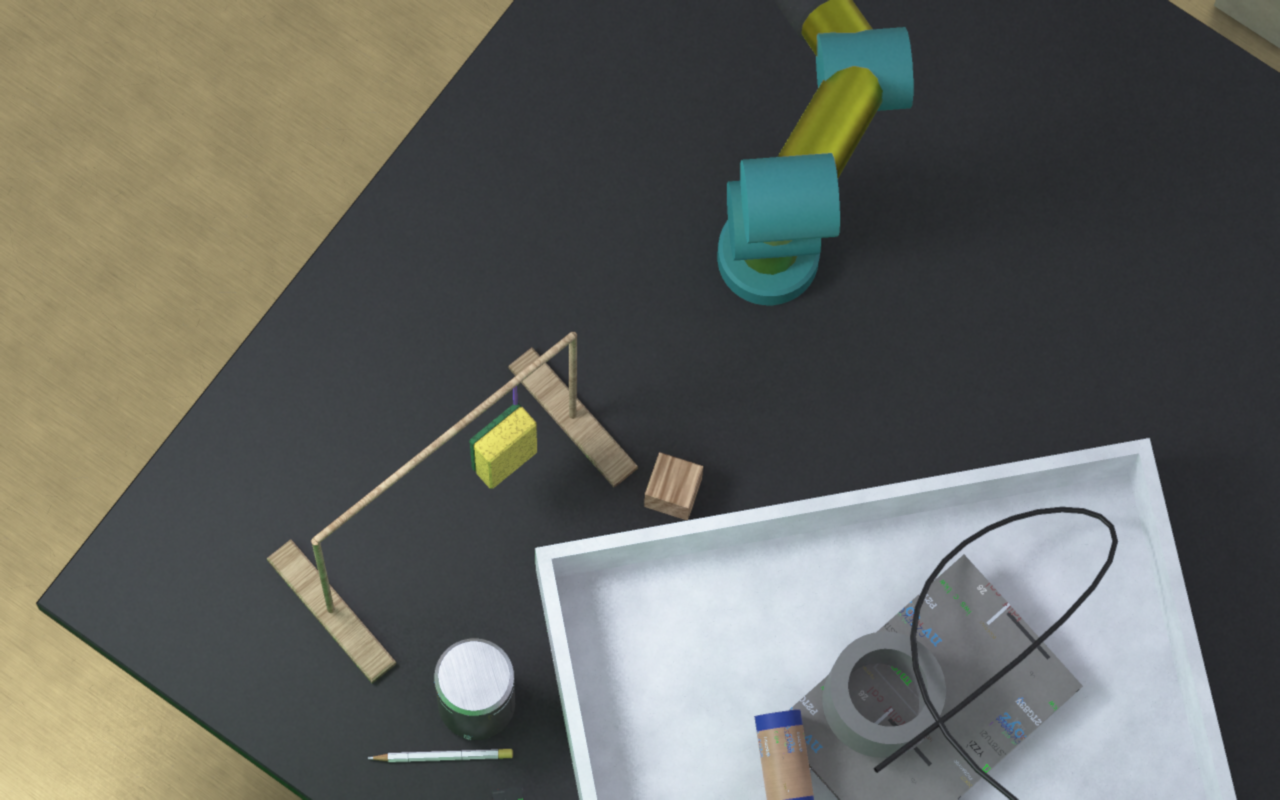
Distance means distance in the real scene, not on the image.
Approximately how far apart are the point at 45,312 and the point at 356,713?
3.388ft

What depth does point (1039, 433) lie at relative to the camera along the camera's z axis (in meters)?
3.874

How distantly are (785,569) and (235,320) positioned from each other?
3.425ft

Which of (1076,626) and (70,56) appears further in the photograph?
(70,56)

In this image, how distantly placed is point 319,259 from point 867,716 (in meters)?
0.712

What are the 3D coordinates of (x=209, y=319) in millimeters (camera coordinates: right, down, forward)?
(-505, -94, 4627)

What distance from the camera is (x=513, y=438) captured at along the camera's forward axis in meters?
3.663

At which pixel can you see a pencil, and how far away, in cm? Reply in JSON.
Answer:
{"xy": [445, 755], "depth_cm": 375.7}

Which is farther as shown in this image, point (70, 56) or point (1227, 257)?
point (70, 56)

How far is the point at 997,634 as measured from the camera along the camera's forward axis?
3.772 m

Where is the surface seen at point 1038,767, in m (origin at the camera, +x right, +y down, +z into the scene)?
(0.380, 0.351, 3.768)

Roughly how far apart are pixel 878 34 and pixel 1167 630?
640mm

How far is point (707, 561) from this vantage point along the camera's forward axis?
382.5 centimetres

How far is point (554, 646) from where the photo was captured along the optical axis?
3.722m

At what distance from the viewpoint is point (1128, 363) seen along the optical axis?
389.8 cm

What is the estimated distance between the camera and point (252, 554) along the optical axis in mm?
3822

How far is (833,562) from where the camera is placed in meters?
3.827
